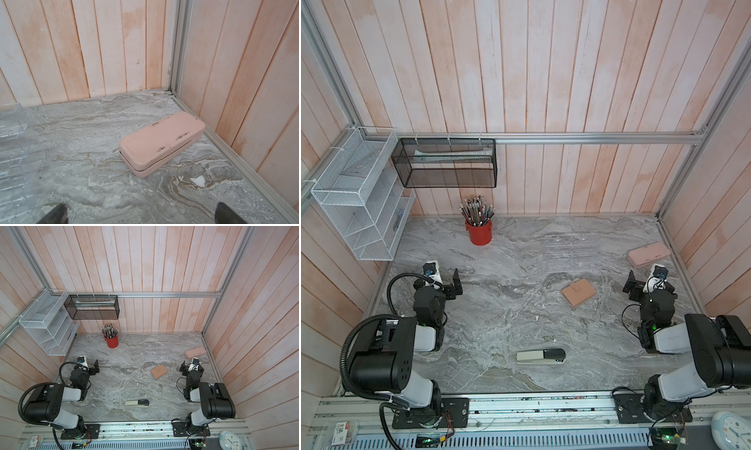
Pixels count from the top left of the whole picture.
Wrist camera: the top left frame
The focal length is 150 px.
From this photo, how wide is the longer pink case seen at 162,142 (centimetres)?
7.3

